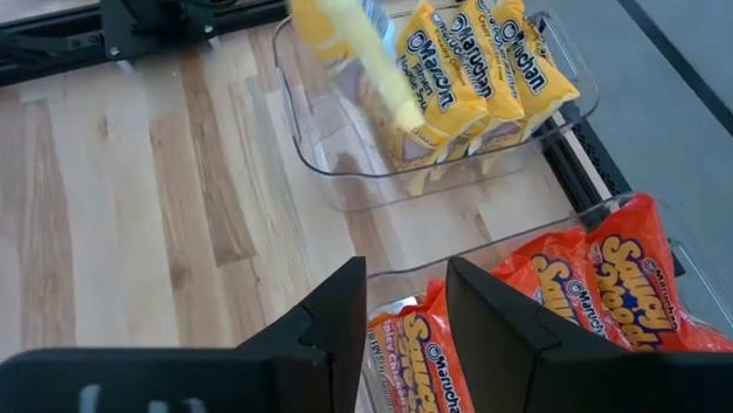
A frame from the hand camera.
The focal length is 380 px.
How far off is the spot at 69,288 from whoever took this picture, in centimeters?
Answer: about 35.4 centimeters
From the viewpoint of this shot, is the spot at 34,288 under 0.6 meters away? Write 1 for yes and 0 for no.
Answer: 1
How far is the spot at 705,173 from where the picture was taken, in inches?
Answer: about 51.2 inches
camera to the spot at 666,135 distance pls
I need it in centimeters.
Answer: about 136.0 centimeters
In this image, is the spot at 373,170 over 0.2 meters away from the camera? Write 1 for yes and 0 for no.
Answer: 1
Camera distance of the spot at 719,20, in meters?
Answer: about 1.564 meters
